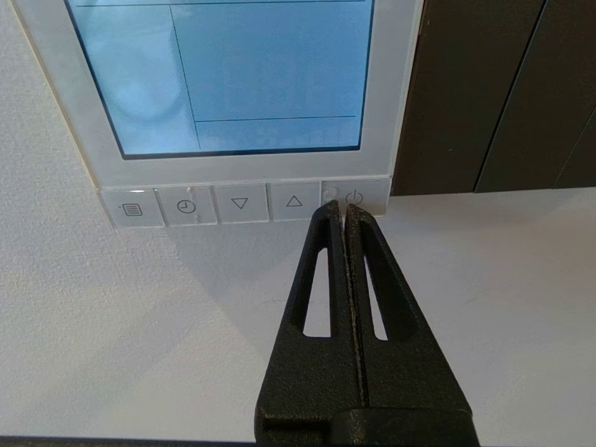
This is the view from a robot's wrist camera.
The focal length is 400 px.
Query: What's the depth to the power button at (x=362, y=194)? Roughly is fine. Reply in plain English.
Result: 117 mm from the camera.
Query: Pixel (x=220, y=392) and pixel (x=61, y=137): distance? Roughly is fine. Reply in plain English.
Result: Close to 156 mm.
Query: For this image, determine the depth of pixel (x=495, y=171). Roughly is fine. Reply in plain English.
Result: Depth: 124 mm.
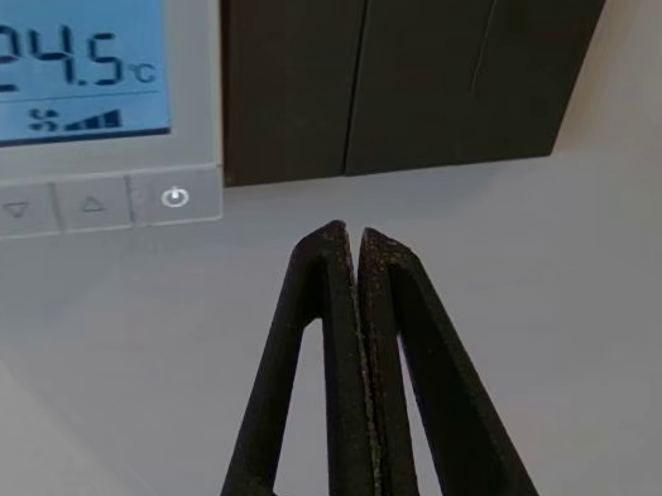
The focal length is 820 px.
Query: What's the depth to the buttons at (x=15, y=211)? Roughly is fine. Reply in plain English.
Result: 176 mm from the camera.
Query: The dark grey three-rocker switch plate at (x=412, y=4) and the buttons at (x=15, y=211): distance? Roughly is fine. Reply in plain English.
Result: Close to 95 mm.
Query: For this image, determine the depth of pixel (x=627, y=386). Roughly is fine. Reply in plain English.
Result: Depth: 299 mm.
